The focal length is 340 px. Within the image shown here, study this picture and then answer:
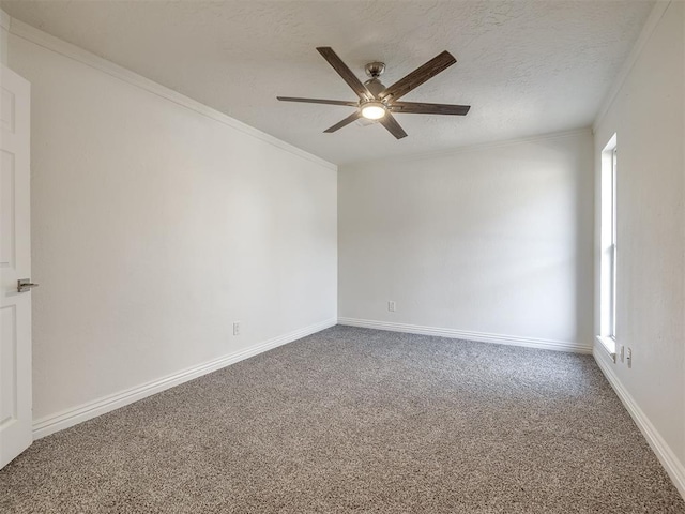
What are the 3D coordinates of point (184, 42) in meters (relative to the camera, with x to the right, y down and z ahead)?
(-0.97, -1.31, 2.10)

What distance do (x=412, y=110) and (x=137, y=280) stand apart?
7.55 feet

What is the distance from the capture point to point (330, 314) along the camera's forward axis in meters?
4.93

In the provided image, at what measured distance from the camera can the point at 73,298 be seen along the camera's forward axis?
215cm

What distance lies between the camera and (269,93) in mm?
2758

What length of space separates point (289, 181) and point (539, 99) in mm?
2652

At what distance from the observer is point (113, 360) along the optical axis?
2369 millimetres

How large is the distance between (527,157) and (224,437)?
13.2 ft

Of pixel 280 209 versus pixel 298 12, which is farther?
pixel 280 209

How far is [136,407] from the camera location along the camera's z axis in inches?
94.0

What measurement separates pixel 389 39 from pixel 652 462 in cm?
270

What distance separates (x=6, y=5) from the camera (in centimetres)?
180

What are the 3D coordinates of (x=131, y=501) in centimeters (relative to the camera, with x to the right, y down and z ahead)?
(-92, 107, 150)

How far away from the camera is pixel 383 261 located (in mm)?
4758

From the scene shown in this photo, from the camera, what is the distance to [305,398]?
2.54 m

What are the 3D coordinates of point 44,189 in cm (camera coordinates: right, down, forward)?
(-176, -40, 202)

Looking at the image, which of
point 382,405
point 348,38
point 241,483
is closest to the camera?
point 241,483

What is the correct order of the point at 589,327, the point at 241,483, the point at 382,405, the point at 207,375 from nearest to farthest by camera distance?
the point at 241,483 → the point at 382,405 → the point at 207,375 → the point at 589,327

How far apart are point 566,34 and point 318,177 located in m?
3.14

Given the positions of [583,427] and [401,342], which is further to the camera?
[401,342]

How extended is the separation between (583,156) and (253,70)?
3.42m

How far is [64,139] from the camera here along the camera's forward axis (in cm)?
212
